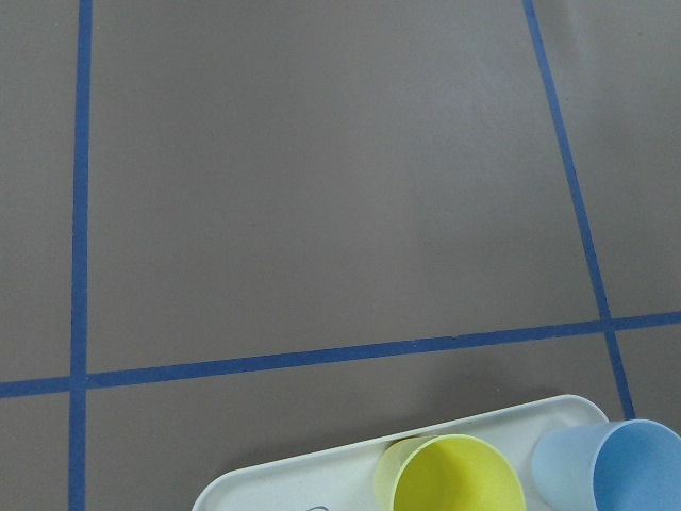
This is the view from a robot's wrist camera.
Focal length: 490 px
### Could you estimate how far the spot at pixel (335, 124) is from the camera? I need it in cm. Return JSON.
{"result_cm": 41}

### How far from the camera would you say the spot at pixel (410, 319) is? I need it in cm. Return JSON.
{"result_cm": 38}

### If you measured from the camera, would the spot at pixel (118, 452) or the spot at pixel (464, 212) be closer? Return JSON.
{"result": "spot at pixel (118, 452)"}

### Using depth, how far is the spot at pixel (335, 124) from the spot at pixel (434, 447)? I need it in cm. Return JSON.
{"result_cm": 26}

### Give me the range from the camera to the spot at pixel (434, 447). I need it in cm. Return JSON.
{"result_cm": 34}

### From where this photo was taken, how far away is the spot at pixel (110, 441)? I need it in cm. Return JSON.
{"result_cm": 32}

